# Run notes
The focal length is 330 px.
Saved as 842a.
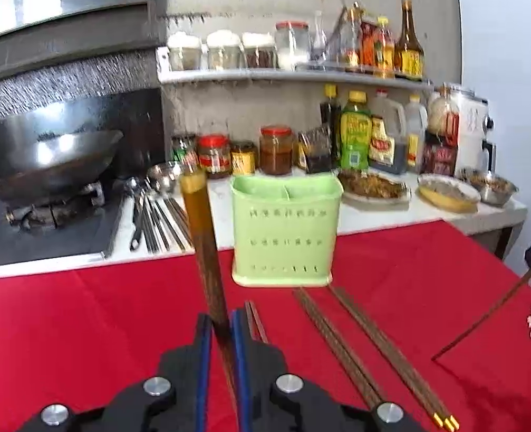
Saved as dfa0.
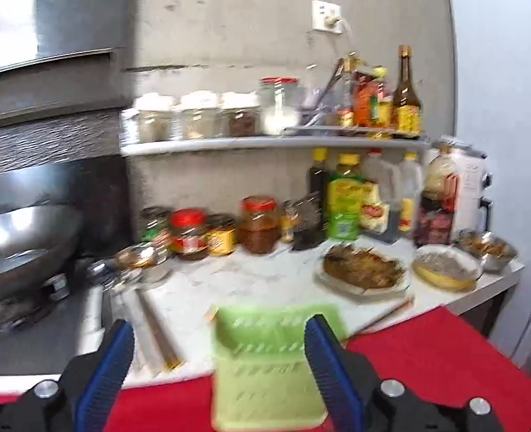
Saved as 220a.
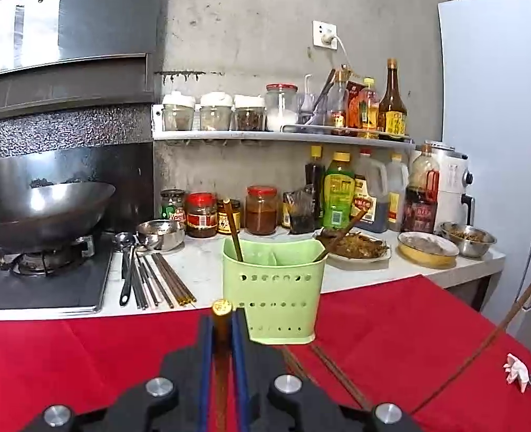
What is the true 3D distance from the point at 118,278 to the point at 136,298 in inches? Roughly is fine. About 4 inches
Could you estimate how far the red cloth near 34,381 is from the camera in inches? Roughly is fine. About 12 inches
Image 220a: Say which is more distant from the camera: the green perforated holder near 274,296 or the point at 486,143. The point at 486,143
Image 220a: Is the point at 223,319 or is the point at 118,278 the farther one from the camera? The point at 118,278
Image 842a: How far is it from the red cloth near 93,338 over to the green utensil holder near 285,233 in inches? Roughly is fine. About 11 inches
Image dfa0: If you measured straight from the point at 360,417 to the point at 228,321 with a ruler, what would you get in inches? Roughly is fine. About 12 inches
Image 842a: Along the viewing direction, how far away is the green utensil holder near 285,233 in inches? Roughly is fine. About 16 inches
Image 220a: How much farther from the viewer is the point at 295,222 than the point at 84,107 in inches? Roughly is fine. About 8 inches
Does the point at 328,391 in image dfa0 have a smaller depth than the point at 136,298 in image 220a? Yes
